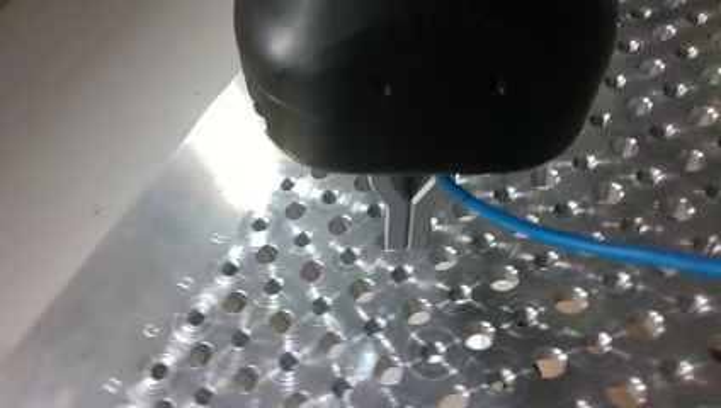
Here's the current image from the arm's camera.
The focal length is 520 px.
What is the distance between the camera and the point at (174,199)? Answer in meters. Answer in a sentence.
The point at (174,199) is at a depth of 0.214 meters.
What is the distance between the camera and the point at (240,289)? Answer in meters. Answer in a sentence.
The point at (240,289) is at a depth of 0.182 meters.
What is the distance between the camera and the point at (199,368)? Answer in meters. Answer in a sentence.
The point at (199,368) is at a depth of 0.169 meters.
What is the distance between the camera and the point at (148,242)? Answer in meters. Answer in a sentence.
The point at (148,242) is at a depth of 0.205 meters.
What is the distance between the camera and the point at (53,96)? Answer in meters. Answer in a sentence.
The point at (53,96) is at a depth of 0.284 meters.
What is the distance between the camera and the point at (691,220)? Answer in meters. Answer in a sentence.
The point at (691,220) is at a depth of 0.157 meters.
